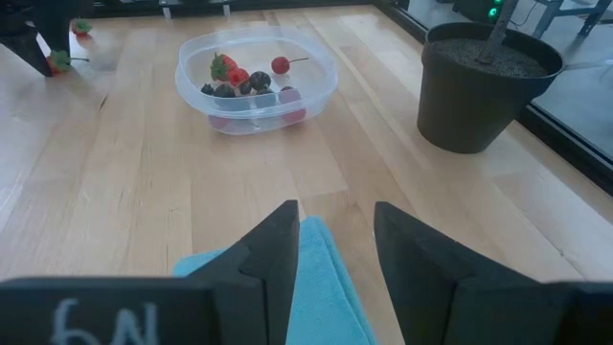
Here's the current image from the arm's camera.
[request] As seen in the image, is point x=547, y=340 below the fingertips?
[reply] Yep.
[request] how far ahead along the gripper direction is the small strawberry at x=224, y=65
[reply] Still 301 mm.
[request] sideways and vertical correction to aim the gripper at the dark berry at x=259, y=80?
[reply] Slide 69 mm left and 29 mm up.
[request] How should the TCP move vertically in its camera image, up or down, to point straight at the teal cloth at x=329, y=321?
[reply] In the picture, down.
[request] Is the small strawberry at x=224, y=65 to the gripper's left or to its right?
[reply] Left, no doubt.
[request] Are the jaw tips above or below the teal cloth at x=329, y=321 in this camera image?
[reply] The jaw tips appear above the teal cloth at x=329, y=321 in the camera image.
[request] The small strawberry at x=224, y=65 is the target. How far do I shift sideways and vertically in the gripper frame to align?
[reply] Move 112 mm left and 45 mm up.
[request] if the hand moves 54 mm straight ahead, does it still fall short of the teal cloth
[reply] Nope
